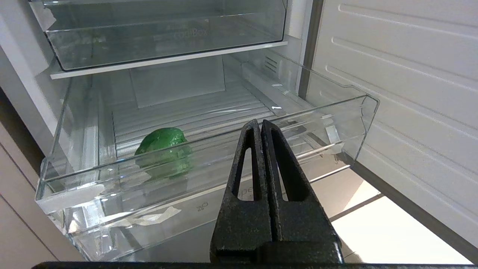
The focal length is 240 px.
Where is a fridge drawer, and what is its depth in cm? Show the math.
Pixel: (178, 28)
Edges: (46, 35), (283, 35)
Span in pixels = 283 - 46 = 237 px
Real span ≈ 38.1 cm
Depth = focal length · real span / span in pixels = 240 · 38.1 / 237 = 38.6 cm
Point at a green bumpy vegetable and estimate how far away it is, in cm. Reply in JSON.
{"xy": [166, 163], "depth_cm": 24.0}
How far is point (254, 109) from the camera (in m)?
0.555
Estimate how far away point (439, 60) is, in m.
0.288
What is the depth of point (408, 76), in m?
0.322
